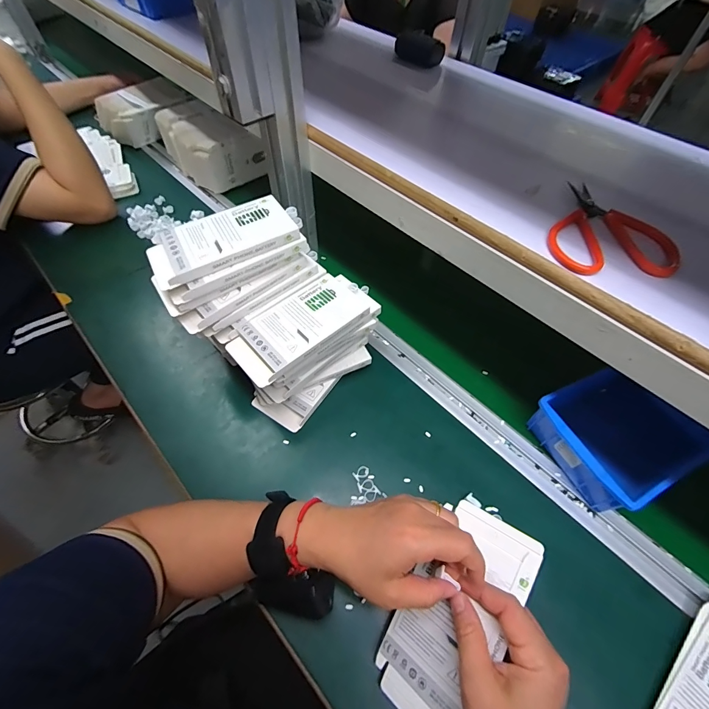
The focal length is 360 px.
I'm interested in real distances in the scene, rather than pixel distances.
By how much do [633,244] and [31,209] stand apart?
81.3 centimetres

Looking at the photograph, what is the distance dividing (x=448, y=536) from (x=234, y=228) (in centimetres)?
35.8

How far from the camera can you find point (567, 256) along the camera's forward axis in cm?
29.6

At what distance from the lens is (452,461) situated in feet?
1.396

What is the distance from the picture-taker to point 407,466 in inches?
16.75

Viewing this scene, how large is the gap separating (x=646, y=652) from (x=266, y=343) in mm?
470

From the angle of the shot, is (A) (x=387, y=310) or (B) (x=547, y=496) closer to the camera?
(B) (x=547, y=496)

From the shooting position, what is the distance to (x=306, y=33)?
1.767 ft

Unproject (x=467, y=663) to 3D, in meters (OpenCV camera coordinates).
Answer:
(0.081, 0.220, 0.256)

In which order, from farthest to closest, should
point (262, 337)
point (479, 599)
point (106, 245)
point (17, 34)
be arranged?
point (17, 34) → point (106, 245) → point (262, 337) → point (479, 599)

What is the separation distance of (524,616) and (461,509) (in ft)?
0.292

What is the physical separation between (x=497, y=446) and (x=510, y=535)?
0.491ft

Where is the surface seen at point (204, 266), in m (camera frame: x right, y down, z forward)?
(-0.150, -0.088, 0.358)

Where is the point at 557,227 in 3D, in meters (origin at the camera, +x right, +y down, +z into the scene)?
(0.176, -0.110, 0.311)

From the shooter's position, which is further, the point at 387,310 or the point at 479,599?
the point at 387,310

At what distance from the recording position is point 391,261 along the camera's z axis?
66.1 cm

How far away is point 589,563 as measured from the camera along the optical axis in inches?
14.71

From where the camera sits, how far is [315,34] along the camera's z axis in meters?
0.545

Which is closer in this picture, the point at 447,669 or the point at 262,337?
the point at 447,669

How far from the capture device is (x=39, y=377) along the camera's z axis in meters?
0.820

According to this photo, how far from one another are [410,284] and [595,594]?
1.680 ft

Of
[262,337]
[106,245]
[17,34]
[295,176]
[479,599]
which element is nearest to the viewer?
[479,599]

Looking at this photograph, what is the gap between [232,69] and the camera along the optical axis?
325 millimetres
